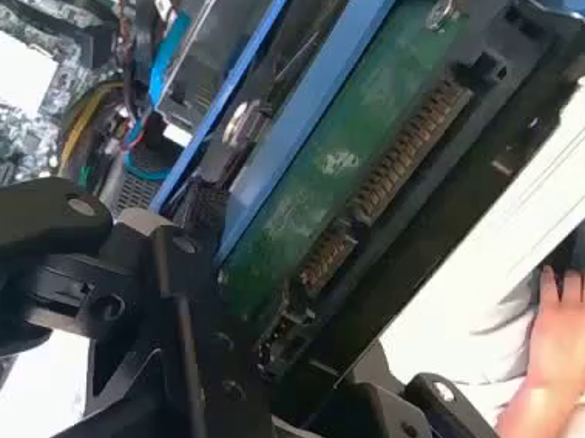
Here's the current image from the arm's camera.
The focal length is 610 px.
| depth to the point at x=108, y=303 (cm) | 10.6 |
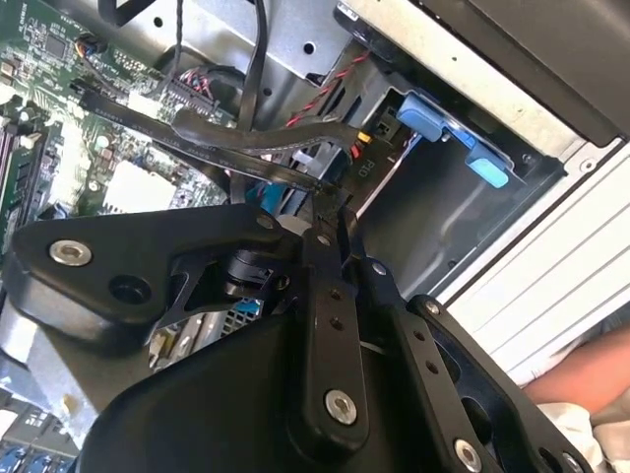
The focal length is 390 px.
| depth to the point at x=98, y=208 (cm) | 31.3 |
